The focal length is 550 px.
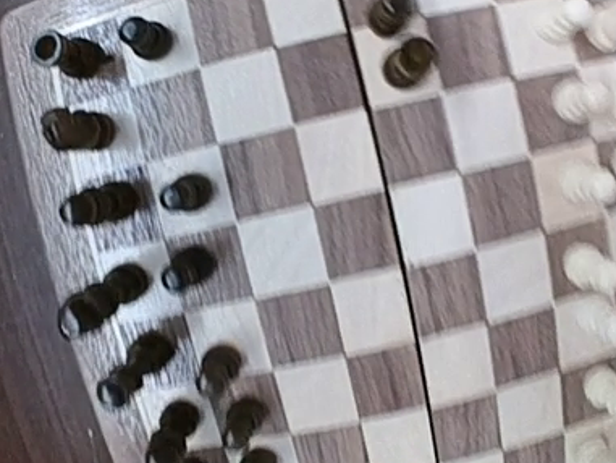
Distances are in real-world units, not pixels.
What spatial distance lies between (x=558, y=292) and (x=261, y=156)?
5.16 inches

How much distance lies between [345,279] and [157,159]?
0.086 m

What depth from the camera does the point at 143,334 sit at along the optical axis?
0.214 metres

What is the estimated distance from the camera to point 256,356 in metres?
0.216

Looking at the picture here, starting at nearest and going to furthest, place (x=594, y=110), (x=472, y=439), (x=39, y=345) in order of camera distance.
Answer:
(x=594, y=110) → (x=472, y=439) → (x=39, y=345)

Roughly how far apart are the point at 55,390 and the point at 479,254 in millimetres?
210

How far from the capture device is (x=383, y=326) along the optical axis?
0.695 ft

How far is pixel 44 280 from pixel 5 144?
68 millimetres

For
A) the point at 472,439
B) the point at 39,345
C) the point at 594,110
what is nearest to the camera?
the point at 594,110

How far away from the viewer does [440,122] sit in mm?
200

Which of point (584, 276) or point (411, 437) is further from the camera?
point (411, 437)

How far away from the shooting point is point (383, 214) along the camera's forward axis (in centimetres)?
20.6

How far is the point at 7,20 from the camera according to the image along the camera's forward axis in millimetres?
200

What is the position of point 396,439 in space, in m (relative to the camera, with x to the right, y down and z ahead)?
(0.038, 0.087, 0.219)

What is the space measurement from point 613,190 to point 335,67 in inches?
4.41

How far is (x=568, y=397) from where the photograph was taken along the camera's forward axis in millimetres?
214

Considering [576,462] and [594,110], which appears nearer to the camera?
[594,110]

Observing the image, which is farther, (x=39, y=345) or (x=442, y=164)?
(x=39, y=345)

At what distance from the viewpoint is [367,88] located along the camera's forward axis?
0.654 feet

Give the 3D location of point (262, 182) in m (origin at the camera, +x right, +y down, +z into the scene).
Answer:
(-0.017, -0.019, 0.206)

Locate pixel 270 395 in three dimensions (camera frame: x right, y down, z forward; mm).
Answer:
(-15, 67, 218)

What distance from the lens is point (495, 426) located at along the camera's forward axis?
0.217 metres

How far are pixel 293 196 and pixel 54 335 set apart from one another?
0.459ft
